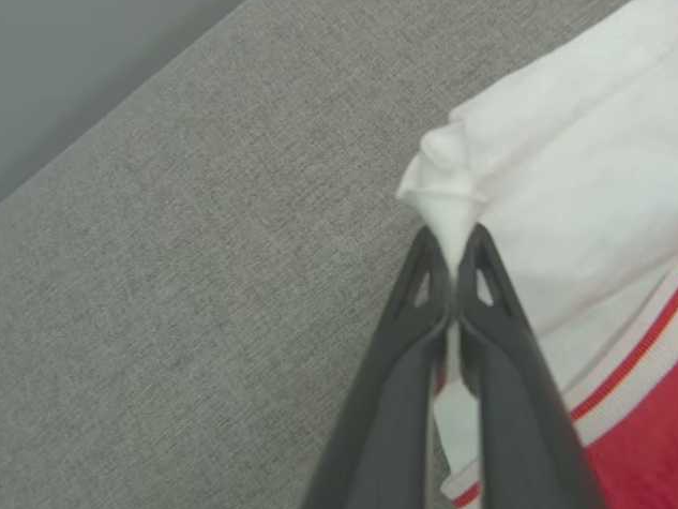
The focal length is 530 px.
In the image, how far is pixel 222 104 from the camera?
21.9 cm

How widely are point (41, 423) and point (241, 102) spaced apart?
0.454 ft

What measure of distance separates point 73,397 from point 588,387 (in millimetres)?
177

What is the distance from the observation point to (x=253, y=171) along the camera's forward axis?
0.203m

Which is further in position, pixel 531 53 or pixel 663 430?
pixel 531 53

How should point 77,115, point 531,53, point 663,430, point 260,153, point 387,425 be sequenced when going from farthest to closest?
point 77,115, point 260,153, point 531,53, point 663,430, point 387,425

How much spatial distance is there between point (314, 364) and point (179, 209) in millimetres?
82

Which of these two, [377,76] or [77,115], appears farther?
[77,115]

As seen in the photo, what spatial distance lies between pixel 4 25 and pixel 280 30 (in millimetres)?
272

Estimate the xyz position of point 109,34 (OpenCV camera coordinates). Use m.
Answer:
(-0.179, -0.174, 0.429)

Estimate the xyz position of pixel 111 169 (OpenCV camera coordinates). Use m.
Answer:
(-0.093, -0.036, 0.233)

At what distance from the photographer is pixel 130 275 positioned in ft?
0.694

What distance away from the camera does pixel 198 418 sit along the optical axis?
0.619 feet

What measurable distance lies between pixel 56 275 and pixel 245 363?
9.3 cm

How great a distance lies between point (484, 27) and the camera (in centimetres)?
18.3

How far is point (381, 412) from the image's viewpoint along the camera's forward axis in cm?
6.9

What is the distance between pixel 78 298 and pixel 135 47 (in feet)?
1.009

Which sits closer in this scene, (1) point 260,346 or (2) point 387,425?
(2) point 387,425

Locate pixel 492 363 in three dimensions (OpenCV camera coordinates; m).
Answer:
(0.022, 0.016, 0.074)

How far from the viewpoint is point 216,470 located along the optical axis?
0.601 ft

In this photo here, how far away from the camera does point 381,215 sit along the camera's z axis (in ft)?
0.590

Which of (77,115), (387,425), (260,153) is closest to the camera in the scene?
(387,425)

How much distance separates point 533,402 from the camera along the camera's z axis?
0.067 metres
